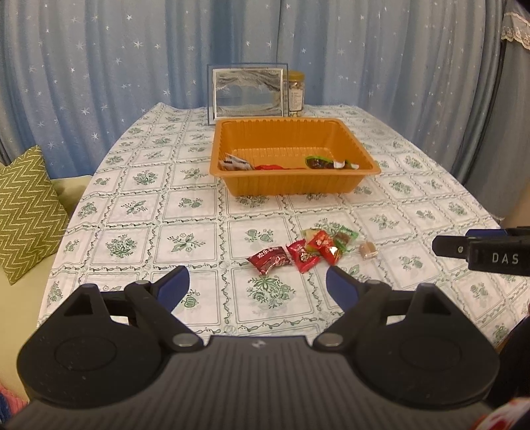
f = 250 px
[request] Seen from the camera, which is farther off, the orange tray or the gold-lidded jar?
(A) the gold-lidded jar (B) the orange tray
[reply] (A)
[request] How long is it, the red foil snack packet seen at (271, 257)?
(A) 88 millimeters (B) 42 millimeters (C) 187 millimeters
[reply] (B)
